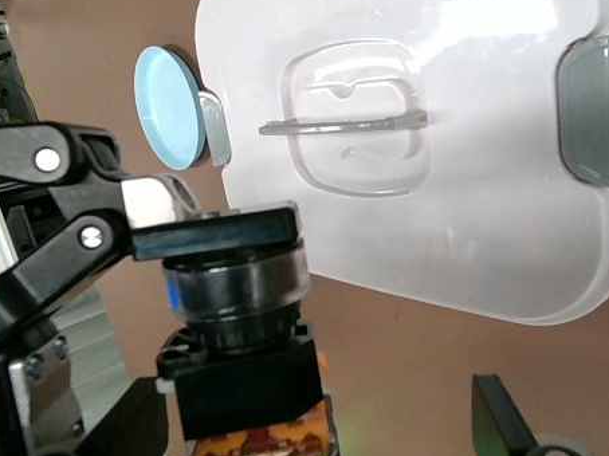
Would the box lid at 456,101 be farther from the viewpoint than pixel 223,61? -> no
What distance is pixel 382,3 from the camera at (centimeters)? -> Roughly 27.9 cm from the viewpoint.
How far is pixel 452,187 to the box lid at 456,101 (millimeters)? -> It's about 49 mm.
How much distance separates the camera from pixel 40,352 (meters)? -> Maybe 0.106 m.
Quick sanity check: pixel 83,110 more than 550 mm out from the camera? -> yes
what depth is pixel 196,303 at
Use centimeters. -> I'd estimate 9.8 cm.
